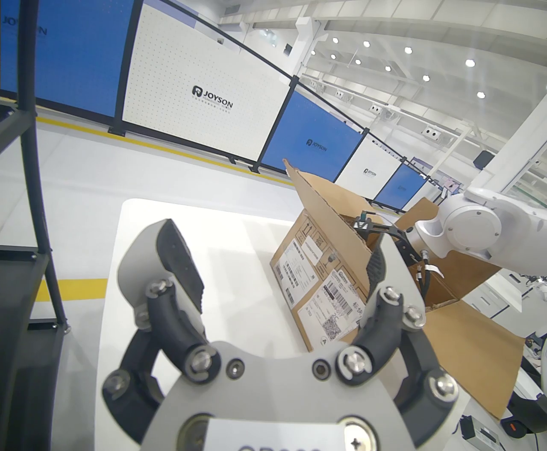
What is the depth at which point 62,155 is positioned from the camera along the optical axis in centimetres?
129.6

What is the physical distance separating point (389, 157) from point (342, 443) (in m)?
4.194

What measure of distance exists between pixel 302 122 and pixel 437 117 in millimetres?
4970

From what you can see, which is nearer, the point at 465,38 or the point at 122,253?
the point at 122,253

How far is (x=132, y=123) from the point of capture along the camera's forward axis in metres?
1.834

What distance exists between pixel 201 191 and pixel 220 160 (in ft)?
2.670

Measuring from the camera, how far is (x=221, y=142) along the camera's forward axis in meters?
2.281

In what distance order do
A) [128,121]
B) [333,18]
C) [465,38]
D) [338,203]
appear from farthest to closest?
[333,18] → [465,38] → [128,121] → [338,203]

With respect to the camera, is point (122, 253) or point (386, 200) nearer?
point (122, 253)

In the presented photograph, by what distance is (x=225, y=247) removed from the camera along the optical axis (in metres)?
0.438

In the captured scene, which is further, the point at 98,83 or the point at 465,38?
the point at 465,38

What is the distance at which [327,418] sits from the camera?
0.049 m

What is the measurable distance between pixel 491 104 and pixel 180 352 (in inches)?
284.41

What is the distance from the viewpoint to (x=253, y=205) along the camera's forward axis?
6.478 feet

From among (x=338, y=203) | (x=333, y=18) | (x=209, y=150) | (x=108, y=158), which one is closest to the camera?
(x=338, y=203)

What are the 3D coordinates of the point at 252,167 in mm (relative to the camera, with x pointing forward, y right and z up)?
(2642, -335, 750)

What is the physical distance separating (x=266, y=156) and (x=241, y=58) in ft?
3.429

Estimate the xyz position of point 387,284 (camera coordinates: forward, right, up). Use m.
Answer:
(0.086, 0.046, -0.025)

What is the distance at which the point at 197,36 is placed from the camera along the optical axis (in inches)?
63.44

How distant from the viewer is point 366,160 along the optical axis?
3390 mm

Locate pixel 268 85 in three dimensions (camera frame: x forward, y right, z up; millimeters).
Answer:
(2086, -109, 1458)

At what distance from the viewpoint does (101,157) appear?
1.474 metres

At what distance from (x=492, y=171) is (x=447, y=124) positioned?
181.3 centimetres
